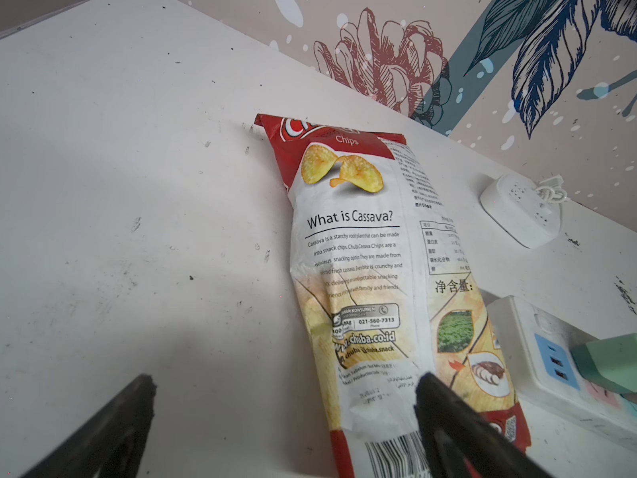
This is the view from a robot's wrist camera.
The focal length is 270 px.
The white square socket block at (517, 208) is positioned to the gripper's right.
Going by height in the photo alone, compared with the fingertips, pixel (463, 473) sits lower.
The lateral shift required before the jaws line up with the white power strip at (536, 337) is 22.5cm right.
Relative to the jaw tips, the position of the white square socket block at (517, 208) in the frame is higher.
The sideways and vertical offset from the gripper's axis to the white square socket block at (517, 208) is 32.0cm right and 4.7cm down.
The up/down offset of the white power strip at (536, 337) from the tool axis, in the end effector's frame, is 9.5cm down.
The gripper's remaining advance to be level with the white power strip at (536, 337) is 10.9cm.
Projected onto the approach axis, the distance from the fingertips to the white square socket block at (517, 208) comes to 27.3cm.
